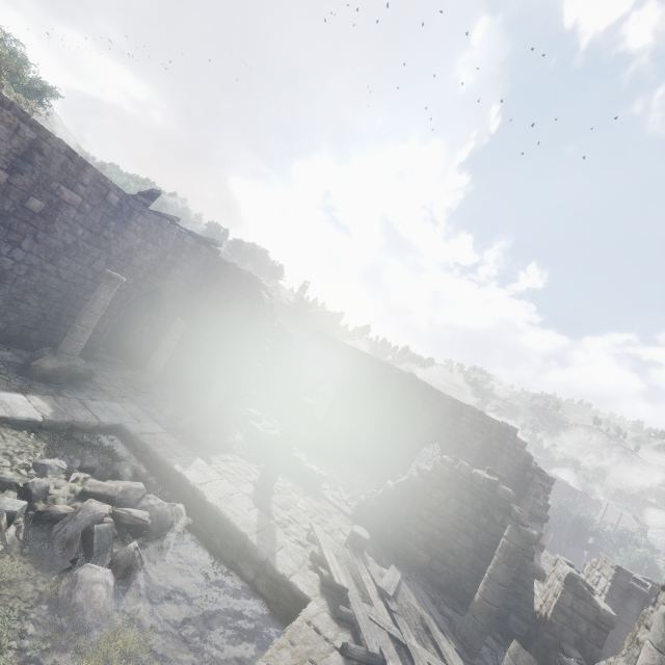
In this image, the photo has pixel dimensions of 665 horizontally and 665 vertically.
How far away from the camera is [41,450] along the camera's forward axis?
7.41 m

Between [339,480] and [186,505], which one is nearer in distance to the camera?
[186,505]

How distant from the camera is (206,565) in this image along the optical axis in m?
7.04

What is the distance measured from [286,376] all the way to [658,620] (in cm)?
2196

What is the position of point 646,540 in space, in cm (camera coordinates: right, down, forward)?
(4316, 2861, 4566)

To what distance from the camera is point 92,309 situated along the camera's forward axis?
35.4 ft

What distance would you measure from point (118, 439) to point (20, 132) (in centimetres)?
925

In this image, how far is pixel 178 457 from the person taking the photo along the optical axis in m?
9.44

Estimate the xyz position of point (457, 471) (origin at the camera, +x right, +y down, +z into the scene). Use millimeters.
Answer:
(4451, 4931, 11820)

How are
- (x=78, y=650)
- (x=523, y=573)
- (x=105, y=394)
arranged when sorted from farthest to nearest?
(x=105, y=394)
(x=523, y=573)
(x=78, y=650)

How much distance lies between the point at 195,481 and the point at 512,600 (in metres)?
10.5

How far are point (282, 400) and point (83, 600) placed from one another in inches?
801

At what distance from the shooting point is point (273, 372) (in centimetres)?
2608

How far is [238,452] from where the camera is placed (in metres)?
12.9

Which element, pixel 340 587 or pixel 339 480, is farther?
pixel 339 480

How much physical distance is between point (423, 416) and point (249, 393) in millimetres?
11959

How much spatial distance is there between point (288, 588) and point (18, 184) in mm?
13689

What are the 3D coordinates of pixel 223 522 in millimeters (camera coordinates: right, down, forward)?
(-2586, 4516, 7918)

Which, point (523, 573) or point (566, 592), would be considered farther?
point (523, 573)

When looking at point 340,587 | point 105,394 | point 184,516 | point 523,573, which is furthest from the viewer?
point 105,394

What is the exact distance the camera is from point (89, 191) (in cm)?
1194

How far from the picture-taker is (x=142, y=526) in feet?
21.9

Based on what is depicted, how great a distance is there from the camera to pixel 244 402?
51.5ft
